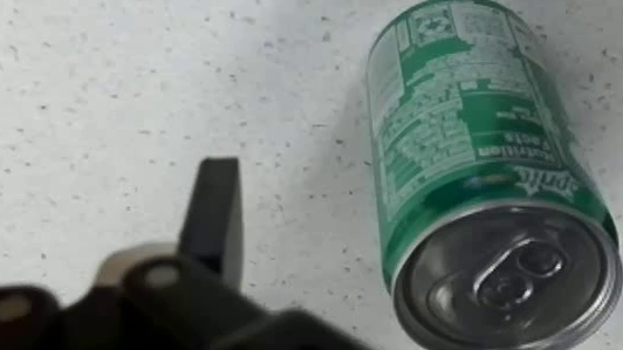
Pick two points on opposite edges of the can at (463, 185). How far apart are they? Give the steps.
Physical size: about 5.0 cm
Edge pixels: (378, 214), (576, 148)
Size in pixels = sqrt((576 - 378)^2 + (214 - 148)^2) = 209 px
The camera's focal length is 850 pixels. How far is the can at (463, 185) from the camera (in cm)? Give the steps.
Distance = focal length * physical size / size in pixels = 850 * 5.0 / 209 = 20.3 cm
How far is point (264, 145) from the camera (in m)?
0.310
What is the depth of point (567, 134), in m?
0.217
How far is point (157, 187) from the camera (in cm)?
32.1
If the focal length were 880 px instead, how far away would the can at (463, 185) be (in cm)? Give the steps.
Distance = focal length * physical size / size in pixels = 880 * 5.0 / 209 = 21.1 cm
